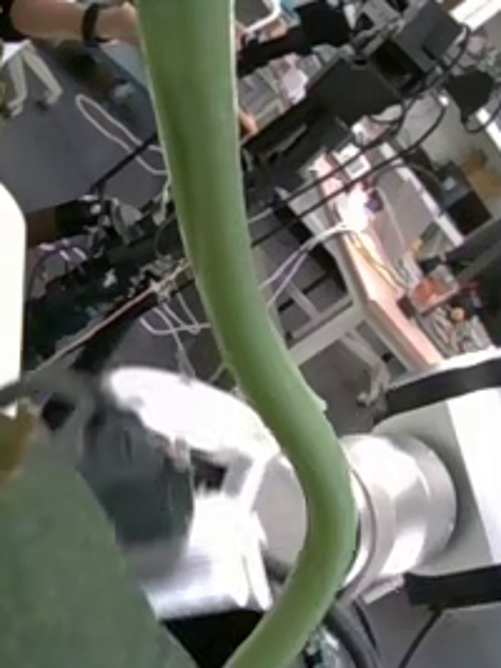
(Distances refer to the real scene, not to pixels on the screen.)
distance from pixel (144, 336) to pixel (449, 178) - 2.42 m
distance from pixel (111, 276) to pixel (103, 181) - 2.86 m
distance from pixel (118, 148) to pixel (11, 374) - 3.53 m
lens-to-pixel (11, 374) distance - 0.83 m
